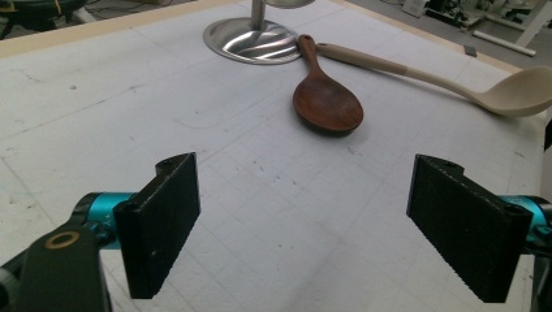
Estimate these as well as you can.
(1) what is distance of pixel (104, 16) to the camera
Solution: It's about 1.767 m away.
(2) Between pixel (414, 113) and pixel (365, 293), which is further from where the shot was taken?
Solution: Pixel (414, 113) is deeper.
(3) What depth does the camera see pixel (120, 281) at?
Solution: It's about 0.165 m away.
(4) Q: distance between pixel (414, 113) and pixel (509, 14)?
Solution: It comes to 3.560 m.
